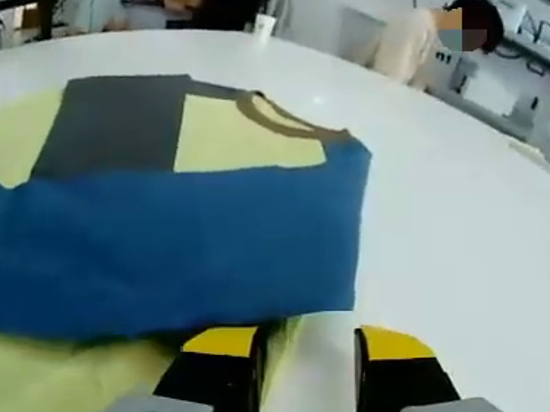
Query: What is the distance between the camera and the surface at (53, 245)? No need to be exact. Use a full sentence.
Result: The surface at (53, 245) appears at a camera distance of 12cm.
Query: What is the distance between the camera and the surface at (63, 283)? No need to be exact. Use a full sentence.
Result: The surface at (63, 283) appears at a camera distance of 11cm.
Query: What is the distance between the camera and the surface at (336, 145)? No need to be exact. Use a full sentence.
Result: The surface at (336, 145) appears at a camera distance of 29cm.
